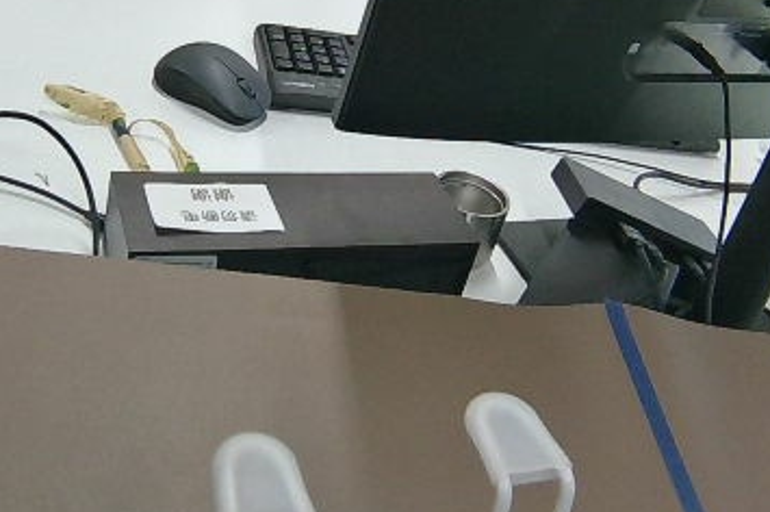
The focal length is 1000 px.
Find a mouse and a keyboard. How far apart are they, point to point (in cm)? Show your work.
Mouse: pixel (211, 77), depth: about 84.0 cm
Keyboard: pixel (302, 64), depth: about 91.2 cm
Gap in the image plane: about 7.7 cm
Depth gap = 91.2 - 84.0 = 7.2 cm
Total distance = sqrt(gap in the image plane^2 + depth gap^2) = sqrt(7.7^2 + 7.2^2) = 10.5 cm
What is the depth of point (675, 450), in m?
0.47
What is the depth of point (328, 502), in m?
0.40
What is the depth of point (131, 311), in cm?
47.0
